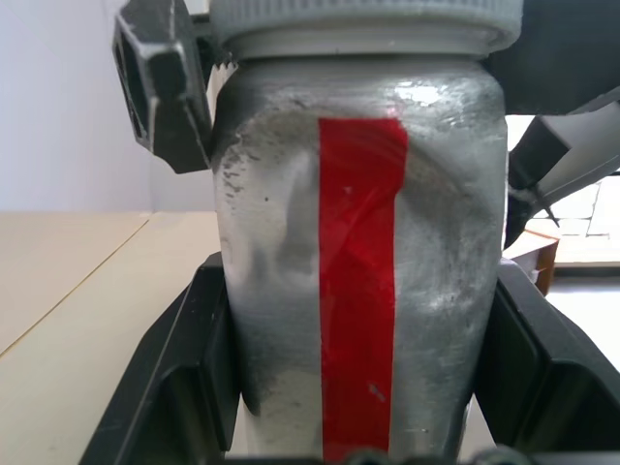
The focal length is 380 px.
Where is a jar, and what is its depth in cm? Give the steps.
Pixel: (358, 263)
Opposite edges: (219, 230), (502, 230)
Size in pixels = 502 − 219 = 283 px
Physical size ≈ 4.6 cm
Distance from the camera = focal length × physical size ÷ size in pixels = 380 × 4.6 ÷ 283 = 6.2 cm
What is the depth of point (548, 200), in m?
0.269
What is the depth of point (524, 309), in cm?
6.3
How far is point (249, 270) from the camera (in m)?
0.061
